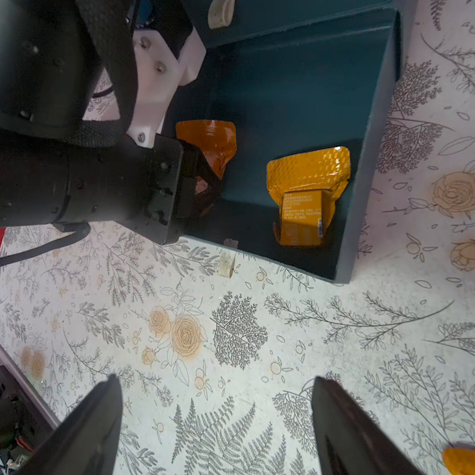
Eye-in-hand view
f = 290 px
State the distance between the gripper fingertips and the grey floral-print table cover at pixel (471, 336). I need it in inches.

7.2

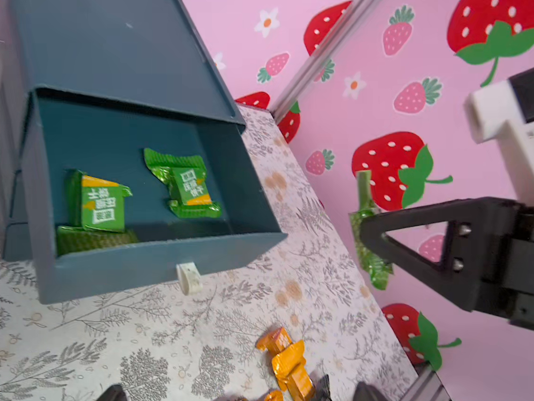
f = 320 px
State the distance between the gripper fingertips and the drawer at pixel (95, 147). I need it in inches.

9.3

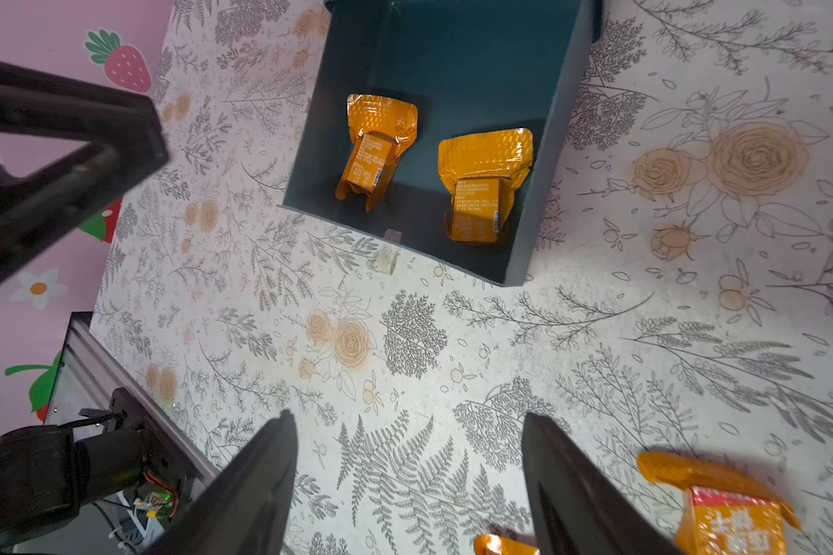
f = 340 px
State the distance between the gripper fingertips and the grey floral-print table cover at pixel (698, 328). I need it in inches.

7.3

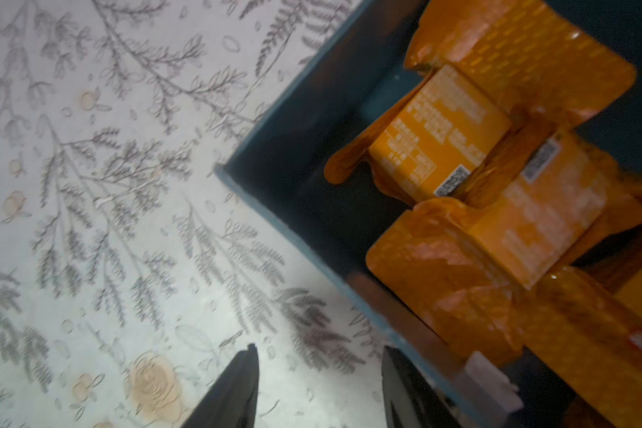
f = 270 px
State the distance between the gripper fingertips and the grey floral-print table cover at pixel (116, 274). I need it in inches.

4.5

